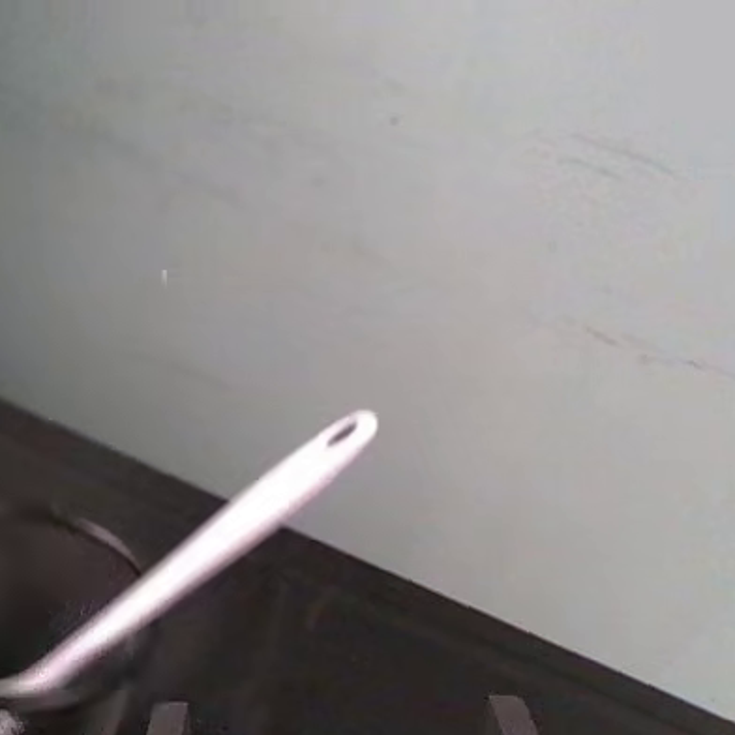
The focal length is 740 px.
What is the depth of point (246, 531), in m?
0.215
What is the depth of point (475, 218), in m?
0.671
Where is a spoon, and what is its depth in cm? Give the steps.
Location: (205, 544)
Opposite edges: (3, 700), (378, 422)
Size in the image = sqrt((378 - 3)^2 + (700 - 422)^2) = 467 px
Physical size: about 12.5 cm
Depth = focal length * physical size / size in the image = 740 * 12.5 / 467 = 19.8 cm
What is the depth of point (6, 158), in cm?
77.9
